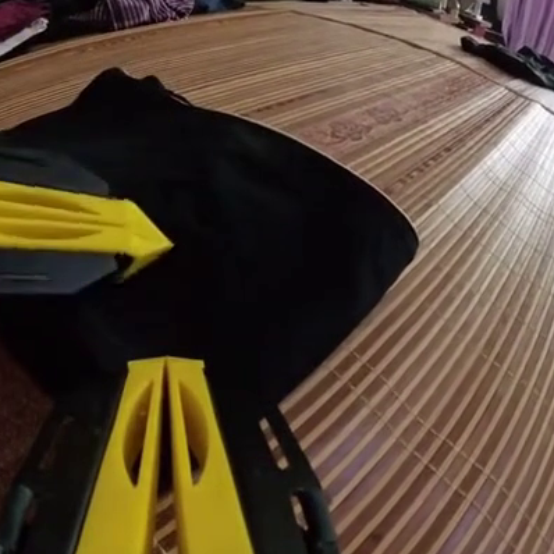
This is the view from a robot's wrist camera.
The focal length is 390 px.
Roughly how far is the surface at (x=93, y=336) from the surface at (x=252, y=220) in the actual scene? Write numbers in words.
Twelve centimetres.
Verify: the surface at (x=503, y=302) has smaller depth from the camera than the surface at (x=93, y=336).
No.
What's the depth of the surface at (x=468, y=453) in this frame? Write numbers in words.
Twenty-one centimetres.
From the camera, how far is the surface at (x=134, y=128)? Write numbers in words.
Thirty-five centimetres.
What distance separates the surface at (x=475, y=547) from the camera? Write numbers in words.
Seventeen centimetres.
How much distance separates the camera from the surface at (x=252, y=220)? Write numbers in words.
Twenty-five centimetres.
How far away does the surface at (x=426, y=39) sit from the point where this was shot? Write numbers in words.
One hundred nine centimetres.
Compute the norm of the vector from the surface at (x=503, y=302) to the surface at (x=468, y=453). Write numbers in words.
Fifteen centimetres.
